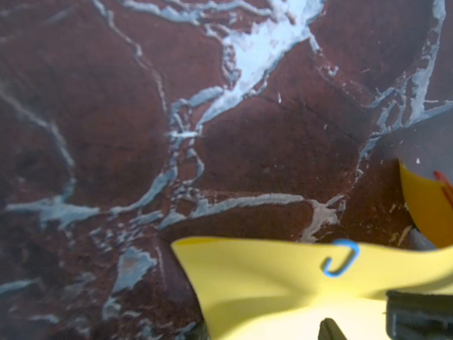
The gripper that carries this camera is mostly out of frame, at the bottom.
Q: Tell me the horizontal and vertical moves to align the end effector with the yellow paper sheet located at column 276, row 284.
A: 0.4 cm to the right and 0.8 cm up.
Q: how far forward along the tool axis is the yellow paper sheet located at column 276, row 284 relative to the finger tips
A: 1.2 cm.
